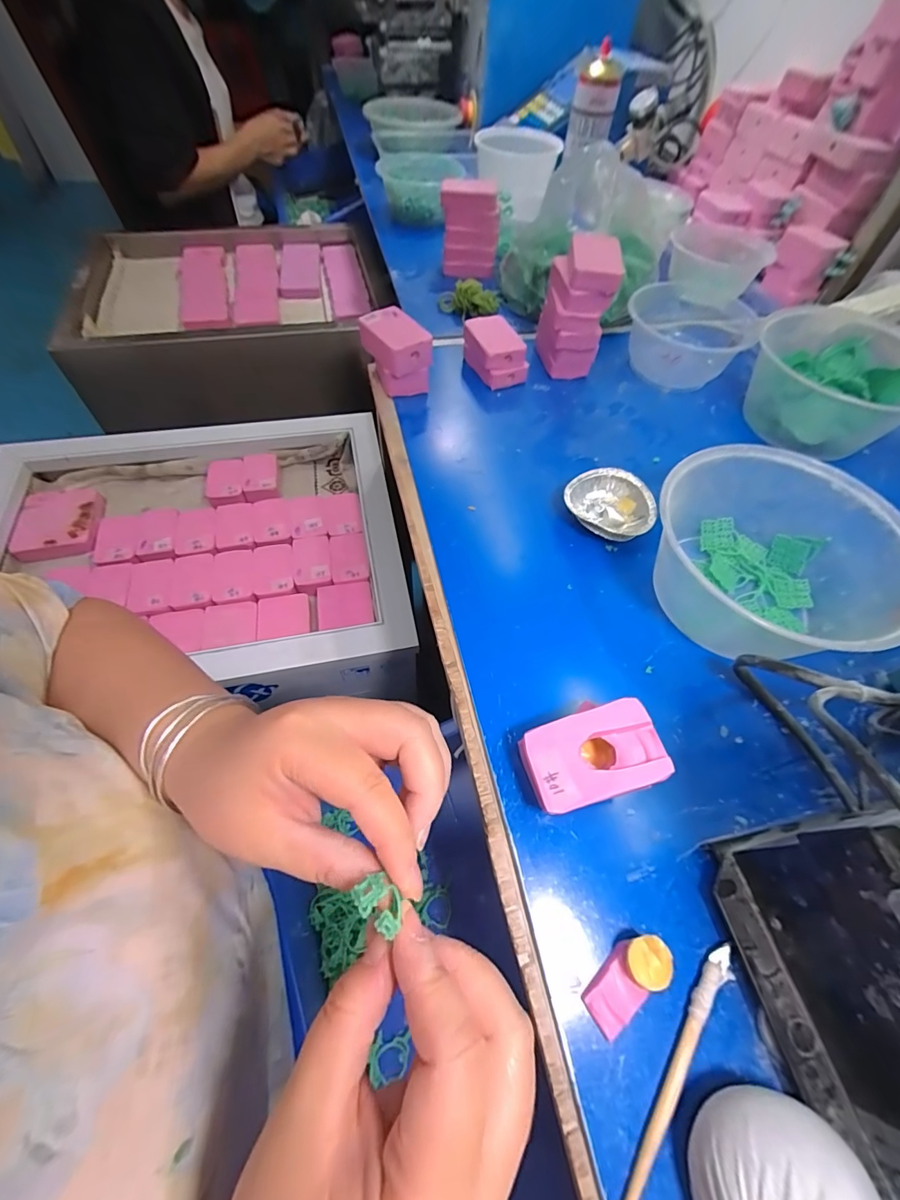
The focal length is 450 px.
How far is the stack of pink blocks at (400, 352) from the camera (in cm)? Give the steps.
Edge pixels: (395, 307), (395, 397)
Actual span: about 9.3 cm
Span in pixels = 397 - 307 = 90 px
Distance = focal length * actual span / span in pixels = 450 * 9.3 / 90 = 46.5 cm
